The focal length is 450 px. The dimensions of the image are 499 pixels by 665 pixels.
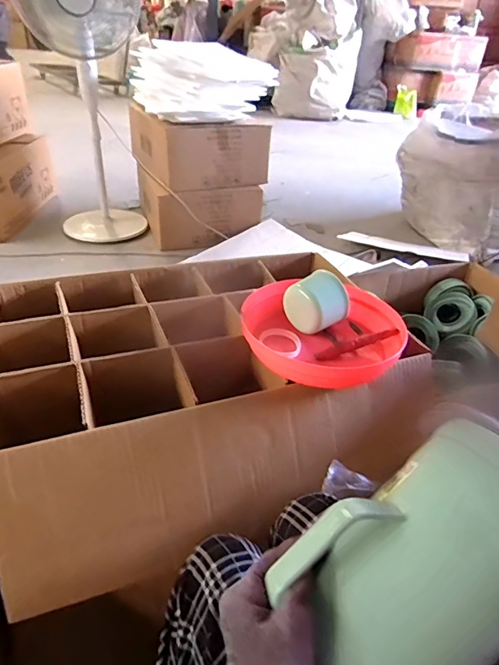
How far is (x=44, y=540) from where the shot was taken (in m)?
0.473

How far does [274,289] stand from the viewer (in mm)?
722

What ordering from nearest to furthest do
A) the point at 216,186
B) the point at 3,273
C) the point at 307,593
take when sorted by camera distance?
the point at 307,593
the point at 3,273
the point at 216,186

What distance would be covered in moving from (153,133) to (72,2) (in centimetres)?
53.2

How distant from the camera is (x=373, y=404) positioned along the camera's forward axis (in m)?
0.655

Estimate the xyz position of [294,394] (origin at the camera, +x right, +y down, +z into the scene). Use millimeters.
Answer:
(59, 80, 587)

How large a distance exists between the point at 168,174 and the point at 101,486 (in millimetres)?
1724

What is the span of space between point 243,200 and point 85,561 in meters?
1.891

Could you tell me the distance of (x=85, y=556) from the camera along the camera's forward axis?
488 millimetres

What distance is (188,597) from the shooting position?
44.6 centimetres

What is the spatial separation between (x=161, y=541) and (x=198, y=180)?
5.897ft

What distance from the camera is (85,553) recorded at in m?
0.488

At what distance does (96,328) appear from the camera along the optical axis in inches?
27.97

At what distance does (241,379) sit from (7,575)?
386mm

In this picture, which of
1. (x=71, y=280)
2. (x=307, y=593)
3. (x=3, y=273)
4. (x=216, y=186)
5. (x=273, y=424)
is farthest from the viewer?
(x=216, y=186)

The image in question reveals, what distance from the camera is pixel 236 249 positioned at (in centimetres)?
204.3

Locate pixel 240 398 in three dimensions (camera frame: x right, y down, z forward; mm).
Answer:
(-11, 82, 557)

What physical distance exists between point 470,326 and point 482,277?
232 mm

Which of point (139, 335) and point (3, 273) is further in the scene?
point (3, 273)

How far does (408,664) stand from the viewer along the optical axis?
312 mm

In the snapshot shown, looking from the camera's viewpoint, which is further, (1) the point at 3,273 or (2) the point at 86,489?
(1) the point at 3,273

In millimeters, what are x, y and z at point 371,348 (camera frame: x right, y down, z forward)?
(184, 24, 689)

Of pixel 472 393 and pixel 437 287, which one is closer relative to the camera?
pixel 472 393
